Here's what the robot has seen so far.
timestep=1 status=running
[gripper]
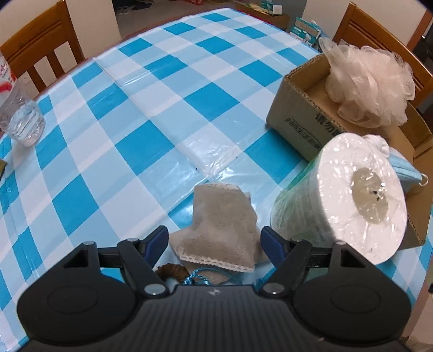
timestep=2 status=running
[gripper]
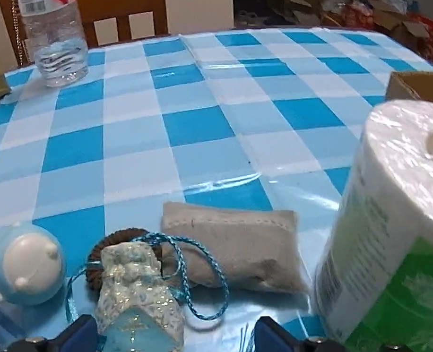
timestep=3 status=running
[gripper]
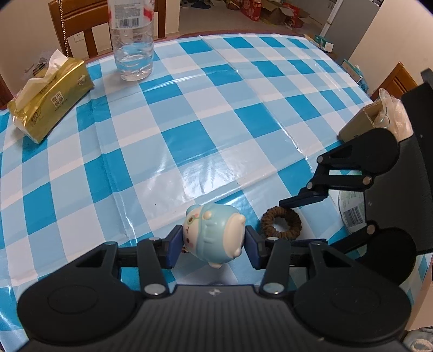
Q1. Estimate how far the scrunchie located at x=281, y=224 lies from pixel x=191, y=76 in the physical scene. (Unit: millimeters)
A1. 261 millimetres

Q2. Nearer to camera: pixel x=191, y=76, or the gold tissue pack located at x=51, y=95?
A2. The gold tissue pack located at x=51, y=95

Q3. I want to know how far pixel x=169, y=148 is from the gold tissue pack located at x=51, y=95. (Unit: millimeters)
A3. 194 millimetres

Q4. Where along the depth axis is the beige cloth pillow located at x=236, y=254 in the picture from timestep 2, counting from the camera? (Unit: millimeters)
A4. 172 millimetres

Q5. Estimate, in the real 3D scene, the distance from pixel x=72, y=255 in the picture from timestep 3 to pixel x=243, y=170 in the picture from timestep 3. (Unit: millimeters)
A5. 224 millimetres

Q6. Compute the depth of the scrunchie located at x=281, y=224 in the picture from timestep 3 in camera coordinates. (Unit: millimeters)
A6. 221 millimetres

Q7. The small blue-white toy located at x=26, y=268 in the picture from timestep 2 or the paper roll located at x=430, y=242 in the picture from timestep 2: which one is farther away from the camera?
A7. The small blue-white toy

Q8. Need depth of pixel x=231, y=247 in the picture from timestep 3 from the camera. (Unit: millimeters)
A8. 123 millimetres

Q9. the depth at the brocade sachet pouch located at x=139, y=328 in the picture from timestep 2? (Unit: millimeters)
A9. 142 millimetres

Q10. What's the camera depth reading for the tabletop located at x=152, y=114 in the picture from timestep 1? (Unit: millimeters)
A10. 240 millimetres

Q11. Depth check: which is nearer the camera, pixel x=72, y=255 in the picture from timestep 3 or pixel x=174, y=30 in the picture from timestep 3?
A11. Pixel x=72, y=255 in the picture from timestep 3

